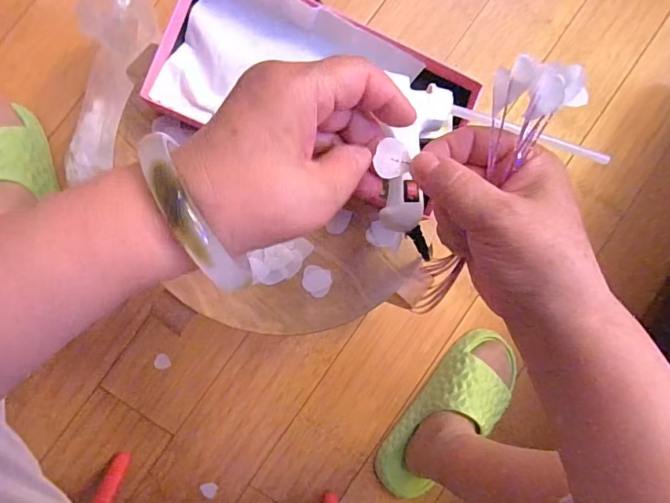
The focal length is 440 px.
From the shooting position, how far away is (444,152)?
0.237 metres

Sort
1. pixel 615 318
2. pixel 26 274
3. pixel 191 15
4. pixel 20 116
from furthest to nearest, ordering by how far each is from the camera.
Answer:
pixel 20 116
pixel 191 15
pixel 615 318
pixel 26 274

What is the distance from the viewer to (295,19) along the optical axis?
12.61 inches

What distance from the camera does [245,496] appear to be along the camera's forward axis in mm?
616

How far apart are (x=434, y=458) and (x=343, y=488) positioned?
0.158 m

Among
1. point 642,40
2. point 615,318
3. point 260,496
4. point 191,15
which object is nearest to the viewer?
point 615,318

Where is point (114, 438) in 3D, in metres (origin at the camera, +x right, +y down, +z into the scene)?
(-0.300, 0.254, 0.583)

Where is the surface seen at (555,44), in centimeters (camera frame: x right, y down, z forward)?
(34.8, -32.6, 70.1)

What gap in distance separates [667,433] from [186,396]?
0.564 metres

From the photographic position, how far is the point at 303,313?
0.339m

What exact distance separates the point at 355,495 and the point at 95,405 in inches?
15.22

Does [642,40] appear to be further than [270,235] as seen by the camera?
Yes

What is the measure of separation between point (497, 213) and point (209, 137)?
0.135 m

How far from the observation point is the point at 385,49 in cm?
32.8

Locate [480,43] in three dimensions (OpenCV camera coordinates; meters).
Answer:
(0.227, -0.325, 0.692)

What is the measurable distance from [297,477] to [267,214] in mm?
571

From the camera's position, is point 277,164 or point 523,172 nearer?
point 277,164

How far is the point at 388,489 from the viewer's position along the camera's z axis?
64.4cm

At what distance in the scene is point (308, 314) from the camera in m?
0.340

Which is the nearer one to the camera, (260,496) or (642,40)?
(260,496)

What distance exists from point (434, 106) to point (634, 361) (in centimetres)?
19.5

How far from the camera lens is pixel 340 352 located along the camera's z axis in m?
0.644

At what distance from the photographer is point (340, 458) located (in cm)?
64.4
